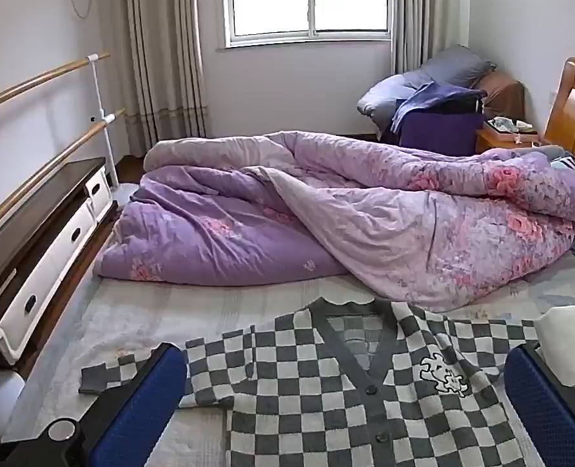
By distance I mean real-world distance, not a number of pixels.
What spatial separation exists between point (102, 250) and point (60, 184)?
1.372 meters

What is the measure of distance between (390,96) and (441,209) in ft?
5.634

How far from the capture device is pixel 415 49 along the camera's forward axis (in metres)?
2.885

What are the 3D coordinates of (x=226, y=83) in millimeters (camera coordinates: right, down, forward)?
(-547, -1271, 3193)

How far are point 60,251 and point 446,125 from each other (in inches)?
93.45

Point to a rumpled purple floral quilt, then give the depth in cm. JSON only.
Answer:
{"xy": [347, 209], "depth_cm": 116.5}

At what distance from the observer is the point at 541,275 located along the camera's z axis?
1.040 m

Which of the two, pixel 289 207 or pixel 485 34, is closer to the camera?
pixel 289 207

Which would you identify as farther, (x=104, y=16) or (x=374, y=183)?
(x=104, y=16)

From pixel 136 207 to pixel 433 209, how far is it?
100.3cm

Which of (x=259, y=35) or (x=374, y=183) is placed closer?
(x=374, y=183)

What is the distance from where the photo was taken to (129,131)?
130.86 inches

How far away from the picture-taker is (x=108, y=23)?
9.102 feet

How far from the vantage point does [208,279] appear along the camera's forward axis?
113.5 cm

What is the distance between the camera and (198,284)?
1.150 metres

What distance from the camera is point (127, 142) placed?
11.163 ft

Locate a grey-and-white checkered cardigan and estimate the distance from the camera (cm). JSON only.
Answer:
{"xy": [366, 440], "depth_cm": 68.4}

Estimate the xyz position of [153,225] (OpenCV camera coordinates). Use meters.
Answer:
(-0.442, -0.025, 1.253)

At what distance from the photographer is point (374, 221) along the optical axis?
44.96 inches
